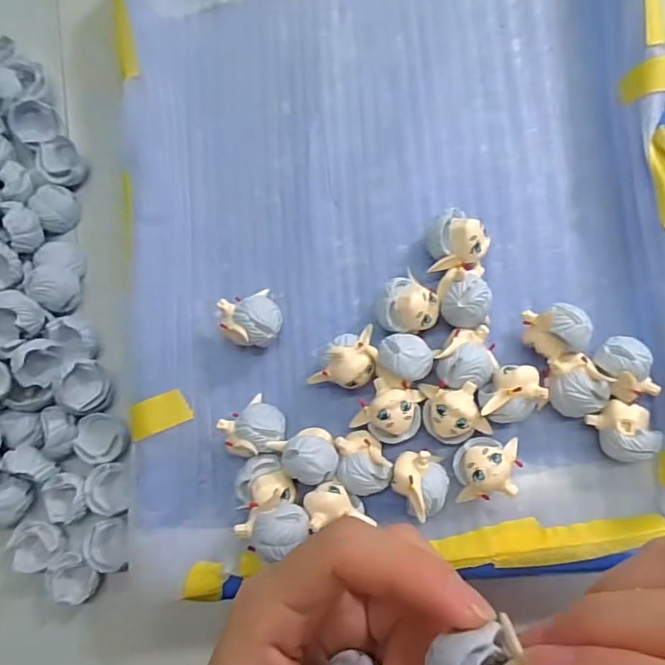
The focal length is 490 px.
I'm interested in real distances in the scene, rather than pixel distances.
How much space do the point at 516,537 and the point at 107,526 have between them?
18.8cm

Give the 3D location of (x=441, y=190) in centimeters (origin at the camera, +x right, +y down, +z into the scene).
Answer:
(5.4, -6.9, 24.3)

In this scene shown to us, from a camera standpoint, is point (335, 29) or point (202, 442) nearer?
point (202, 442)

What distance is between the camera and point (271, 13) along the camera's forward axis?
28.2cm

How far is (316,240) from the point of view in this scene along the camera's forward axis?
0.819ft

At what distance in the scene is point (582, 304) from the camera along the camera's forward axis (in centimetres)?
22.6

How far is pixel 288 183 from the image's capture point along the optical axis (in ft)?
0.847

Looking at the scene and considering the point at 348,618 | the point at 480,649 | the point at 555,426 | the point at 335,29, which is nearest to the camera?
the point at 480,649

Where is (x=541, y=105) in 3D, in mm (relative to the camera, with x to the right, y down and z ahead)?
(105, -112, 248)

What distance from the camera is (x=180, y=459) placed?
0.738 feet

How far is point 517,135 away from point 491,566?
0.202 metres

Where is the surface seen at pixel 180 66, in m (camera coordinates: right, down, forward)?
(-0.077, -0.136, 0.274)

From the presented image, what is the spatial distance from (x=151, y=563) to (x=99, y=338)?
116mm

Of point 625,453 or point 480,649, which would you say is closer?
point 480,649

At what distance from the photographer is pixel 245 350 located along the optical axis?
0.815 ft

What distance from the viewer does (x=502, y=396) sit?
0.660 feet

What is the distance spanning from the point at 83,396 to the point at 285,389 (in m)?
0.094

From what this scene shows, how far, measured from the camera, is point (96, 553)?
0.232 metres

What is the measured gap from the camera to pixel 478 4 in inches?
10.34

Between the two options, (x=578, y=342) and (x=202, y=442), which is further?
(x=202, y=442)

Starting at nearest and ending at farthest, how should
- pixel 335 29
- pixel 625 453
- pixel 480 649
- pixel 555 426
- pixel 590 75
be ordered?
1. pixel 480 649
2. pixel 625 453
3. pixel 555 426
4. pixel 590 75
5. pixel 335 29

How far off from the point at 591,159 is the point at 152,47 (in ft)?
0.741

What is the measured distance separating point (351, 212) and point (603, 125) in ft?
0.425
